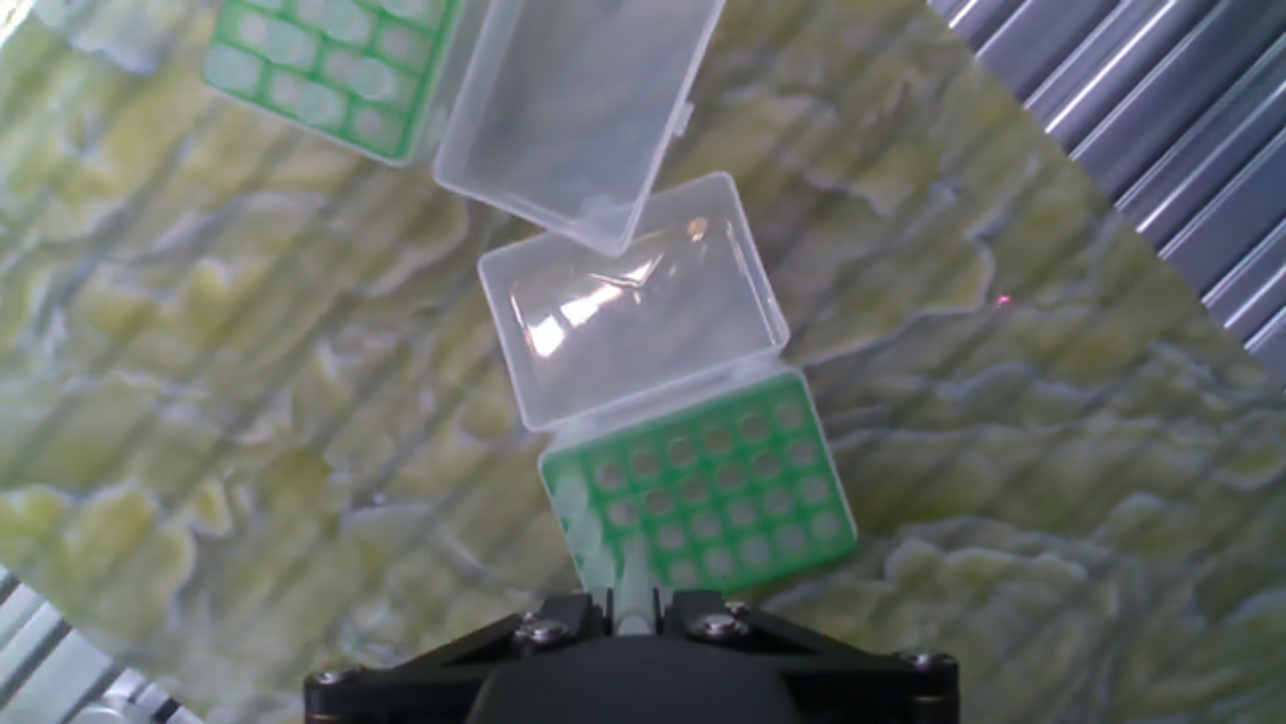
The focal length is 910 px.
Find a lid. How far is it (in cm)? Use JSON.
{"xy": [627, 328], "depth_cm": 52.1}
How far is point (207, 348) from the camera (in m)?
0.518
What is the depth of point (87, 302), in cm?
51.2
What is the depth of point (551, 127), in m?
0.499
